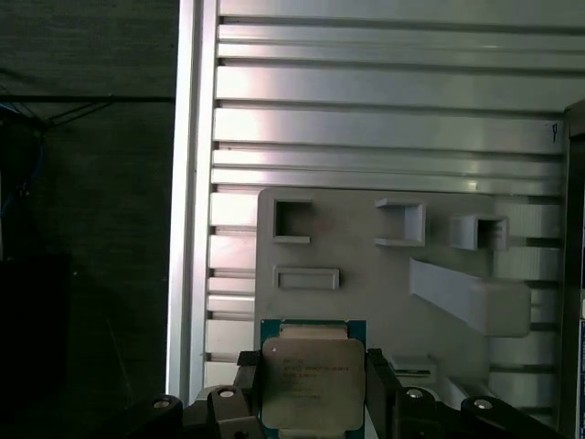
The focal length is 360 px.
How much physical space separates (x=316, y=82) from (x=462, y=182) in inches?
6.53

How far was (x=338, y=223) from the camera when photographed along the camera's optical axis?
1.091ft

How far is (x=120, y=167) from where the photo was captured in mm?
1200

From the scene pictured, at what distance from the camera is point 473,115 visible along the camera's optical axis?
1.124 ft

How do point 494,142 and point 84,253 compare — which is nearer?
point 494,142

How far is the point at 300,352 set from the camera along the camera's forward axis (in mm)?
151

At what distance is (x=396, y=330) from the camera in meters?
0.332

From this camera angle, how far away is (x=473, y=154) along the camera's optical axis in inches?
13.36

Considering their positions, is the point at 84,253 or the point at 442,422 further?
the point at 84,253

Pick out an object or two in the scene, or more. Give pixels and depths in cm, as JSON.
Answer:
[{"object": "cpu", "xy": [310, 367], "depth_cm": 15.0}, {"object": "grey moulded tray", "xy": [366, 294], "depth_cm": 33.2}, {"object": "bench", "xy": [366, 119], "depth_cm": 34.0}]

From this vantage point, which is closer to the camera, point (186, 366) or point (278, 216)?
point (278, 216)

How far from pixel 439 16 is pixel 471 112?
9.5cm

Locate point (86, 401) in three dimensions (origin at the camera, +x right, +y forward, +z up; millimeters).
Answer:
(-676, 1187, -588)

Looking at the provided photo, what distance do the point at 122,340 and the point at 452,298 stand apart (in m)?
1.196

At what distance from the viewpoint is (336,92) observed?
1.115 feet

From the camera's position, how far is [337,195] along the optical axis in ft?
1.093

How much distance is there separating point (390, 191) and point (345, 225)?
0.053m

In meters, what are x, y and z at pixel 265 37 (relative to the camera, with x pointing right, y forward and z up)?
(-0.024, 0.342, 0.176)
